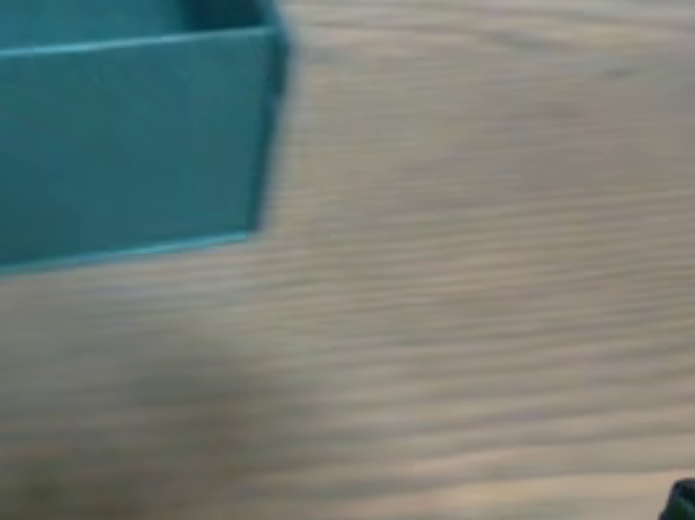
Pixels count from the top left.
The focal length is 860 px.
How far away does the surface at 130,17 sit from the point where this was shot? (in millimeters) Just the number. 321
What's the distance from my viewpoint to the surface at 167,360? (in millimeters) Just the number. 239
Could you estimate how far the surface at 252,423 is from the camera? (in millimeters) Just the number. 232
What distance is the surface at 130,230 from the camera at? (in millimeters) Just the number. 247
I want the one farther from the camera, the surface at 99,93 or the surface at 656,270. surface at 656,270
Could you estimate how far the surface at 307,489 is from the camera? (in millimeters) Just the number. 225
